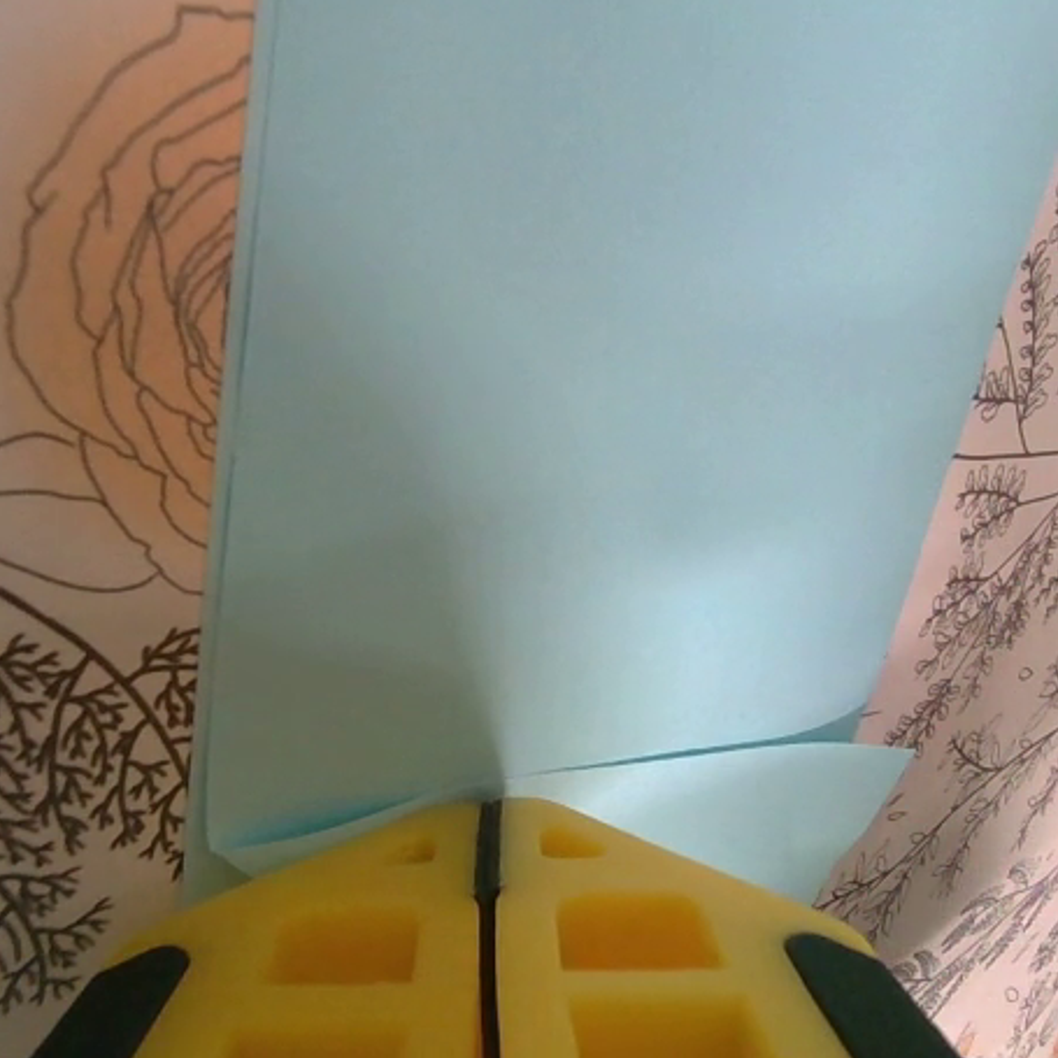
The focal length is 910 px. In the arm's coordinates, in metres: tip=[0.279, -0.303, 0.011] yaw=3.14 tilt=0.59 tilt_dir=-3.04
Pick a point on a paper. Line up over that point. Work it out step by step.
Paper: at (615, 287)
Where the gripper would land: (481, 837)
Error right in the picture: about 0.014 m
Error up in the picture: about 0.055 m
Picture right, in the arm's axes = (cos(yaw), sin(yaw)) = (cos(3.14), sin(3.14)) = (-1.000, 0.002)
Picture up, in the arm's axes = (-sin(yaw), cos(yaw)) = (-0.002, -1.000)
Move = error right * picture right + error up * picture up = 0.014 * (-1.000, 0.002) + 0.055 * (-0.002, -1.000) = (-0.014, -0.055) m
Target = tip + move = (0.279, -0.303) + (-0.014, -0.055) = (0.265, -0.358) m
Distance to move = sqrt((-0.014)^2 + (-0.055)^2) = 0.057 m
Already lined up (within 0.02 m)? 0.057 >= 0.02, so no
